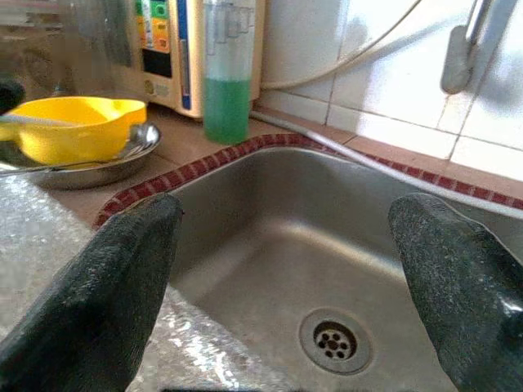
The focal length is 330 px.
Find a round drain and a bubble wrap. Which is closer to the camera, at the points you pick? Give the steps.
Round drain: pixel (333, 339), depth ≈ 37.9 cm
Bubble wrap: pixel (191, 353), depth ≈ 15.5 cm
Compare the depths: 15.5 < 37.9
Answer: bubble wrap
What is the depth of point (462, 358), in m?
0.067
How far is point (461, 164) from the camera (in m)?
0.439
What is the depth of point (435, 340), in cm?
7.6
